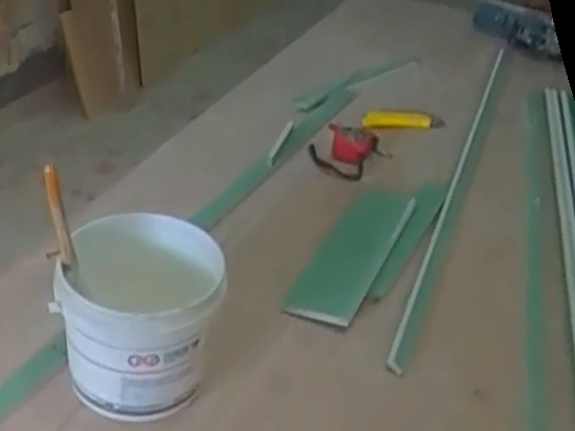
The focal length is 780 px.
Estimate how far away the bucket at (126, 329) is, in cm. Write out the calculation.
Edge pixels: (137, 212), (137, 420)
True size: about 20.6 cm
Apparent size = 420 - 212 = 208 px
Distance from the camera = focal length * true size / apparent size = 780 * 20.6 / 208 = 77.3 cm
